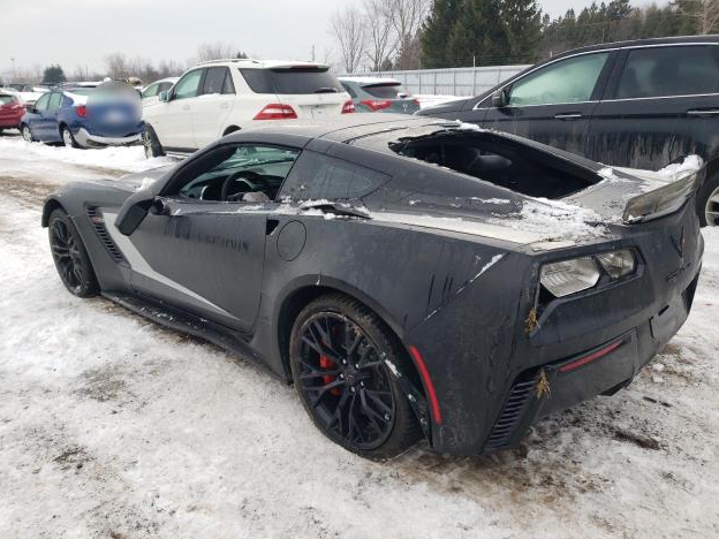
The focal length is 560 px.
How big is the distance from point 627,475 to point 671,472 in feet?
0.56

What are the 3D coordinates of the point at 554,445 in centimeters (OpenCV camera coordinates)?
(81, 73, 232)

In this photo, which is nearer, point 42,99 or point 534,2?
point 42,99

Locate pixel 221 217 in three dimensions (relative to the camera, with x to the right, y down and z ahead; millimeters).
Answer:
(-689, -262, 2815)

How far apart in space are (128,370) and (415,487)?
178cm

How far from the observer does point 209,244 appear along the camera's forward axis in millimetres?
2855

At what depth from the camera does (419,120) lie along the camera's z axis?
123 inches

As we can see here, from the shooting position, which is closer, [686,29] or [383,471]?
[383,471]

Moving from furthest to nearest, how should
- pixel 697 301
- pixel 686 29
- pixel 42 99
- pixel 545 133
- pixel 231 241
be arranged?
pixel 686 29
pixel 42 99
pixel 545 133
pixel 697 301
pixel 231 241

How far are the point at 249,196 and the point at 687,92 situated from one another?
13.0 feet

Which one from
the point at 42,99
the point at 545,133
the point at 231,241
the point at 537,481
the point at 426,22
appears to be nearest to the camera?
the point at 537,481

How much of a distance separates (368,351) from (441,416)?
380 mm

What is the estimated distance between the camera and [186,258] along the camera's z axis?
9.95ft

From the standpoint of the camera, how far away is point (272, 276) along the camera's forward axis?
97.8 inches

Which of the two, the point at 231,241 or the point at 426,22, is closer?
the point at 231,241

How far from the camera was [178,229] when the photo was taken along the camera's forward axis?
3.07m

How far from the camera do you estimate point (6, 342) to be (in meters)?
3.45

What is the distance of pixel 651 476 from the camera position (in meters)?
2.12

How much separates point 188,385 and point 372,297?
1.37 m

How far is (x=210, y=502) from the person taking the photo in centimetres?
209

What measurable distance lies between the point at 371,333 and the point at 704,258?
3563 millimetres

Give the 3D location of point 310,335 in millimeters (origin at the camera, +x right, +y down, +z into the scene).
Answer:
(-208, 281, 2382)

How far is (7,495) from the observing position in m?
2.15
